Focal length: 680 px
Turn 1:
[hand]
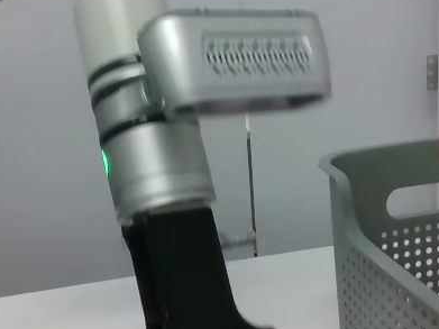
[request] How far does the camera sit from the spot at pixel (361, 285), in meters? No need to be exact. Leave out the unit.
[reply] 0.48
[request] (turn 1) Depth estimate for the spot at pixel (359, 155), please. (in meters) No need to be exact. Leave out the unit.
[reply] 0.56
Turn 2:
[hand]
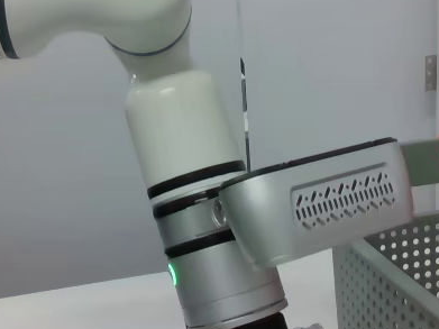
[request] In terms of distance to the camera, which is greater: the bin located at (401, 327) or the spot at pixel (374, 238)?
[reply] spot at pixel (374, 238)
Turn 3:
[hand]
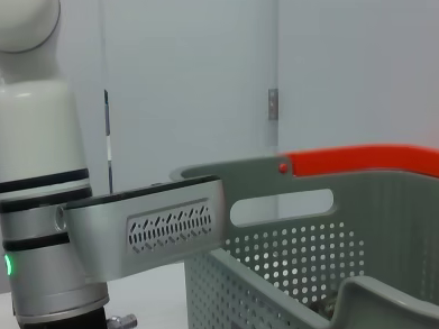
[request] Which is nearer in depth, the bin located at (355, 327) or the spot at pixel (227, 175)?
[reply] bin located at (355, 327)
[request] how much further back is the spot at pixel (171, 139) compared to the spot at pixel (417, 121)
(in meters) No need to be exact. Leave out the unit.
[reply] 0.25
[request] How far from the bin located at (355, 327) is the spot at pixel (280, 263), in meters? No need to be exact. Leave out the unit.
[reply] 0.32
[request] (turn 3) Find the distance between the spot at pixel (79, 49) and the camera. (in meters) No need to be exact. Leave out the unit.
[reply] 0.90
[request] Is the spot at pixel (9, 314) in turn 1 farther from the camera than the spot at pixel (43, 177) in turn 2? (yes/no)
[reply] No.
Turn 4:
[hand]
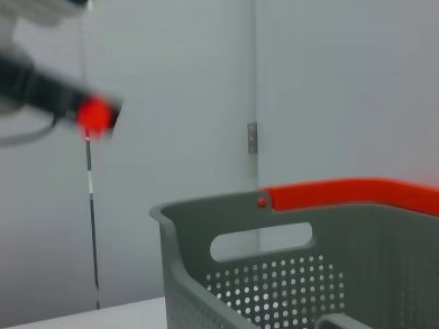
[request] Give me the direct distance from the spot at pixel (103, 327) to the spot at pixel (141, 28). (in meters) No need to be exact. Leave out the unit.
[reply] 0.40
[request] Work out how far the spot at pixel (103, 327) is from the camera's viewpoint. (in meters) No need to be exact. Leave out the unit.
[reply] 0.83
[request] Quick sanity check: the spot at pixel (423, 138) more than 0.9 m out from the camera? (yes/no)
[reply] No.
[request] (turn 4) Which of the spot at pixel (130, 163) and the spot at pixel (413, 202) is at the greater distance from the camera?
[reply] spot at pixel (130, 163)
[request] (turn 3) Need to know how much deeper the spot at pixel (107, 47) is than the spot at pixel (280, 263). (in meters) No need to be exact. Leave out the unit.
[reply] 0.23
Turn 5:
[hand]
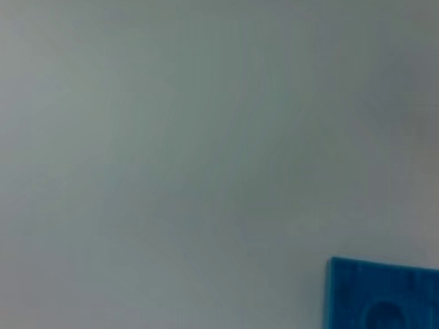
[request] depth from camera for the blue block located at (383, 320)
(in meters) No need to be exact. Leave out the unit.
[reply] 0.20
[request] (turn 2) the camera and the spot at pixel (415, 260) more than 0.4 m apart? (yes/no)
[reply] Yes.
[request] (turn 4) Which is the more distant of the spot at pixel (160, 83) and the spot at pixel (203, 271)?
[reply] spot at pixel (160, 83)
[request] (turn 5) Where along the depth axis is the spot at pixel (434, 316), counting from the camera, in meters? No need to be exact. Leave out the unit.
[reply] 0.20
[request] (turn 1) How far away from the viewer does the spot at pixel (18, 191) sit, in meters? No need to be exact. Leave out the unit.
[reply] 0.88
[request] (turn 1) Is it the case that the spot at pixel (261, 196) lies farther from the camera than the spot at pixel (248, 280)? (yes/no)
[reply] Yes.
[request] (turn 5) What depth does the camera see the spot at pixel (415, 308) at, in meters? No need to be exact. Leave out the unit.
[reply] 0.20
